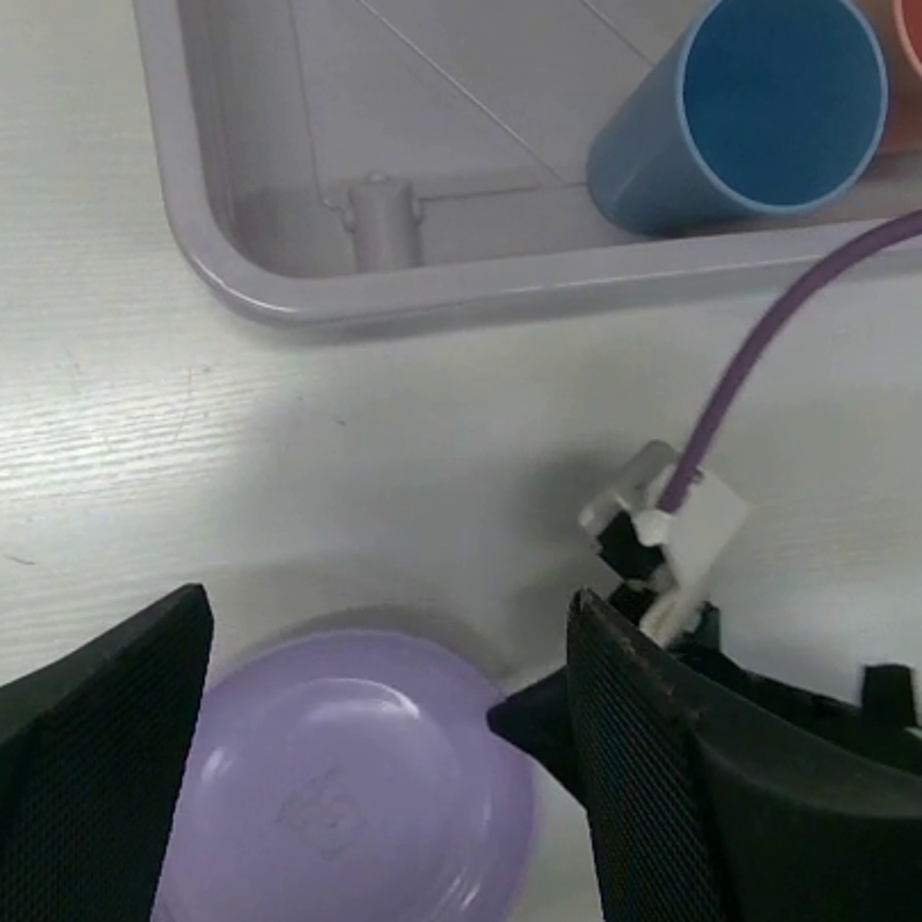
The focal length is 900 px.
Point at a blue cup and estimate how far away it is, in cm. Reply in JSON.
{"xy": [754, 121], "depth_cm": 39.7}
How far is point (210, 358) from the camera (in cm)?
43.1
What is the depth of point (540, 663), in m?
0.469
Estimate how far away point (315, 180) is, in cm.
43.0
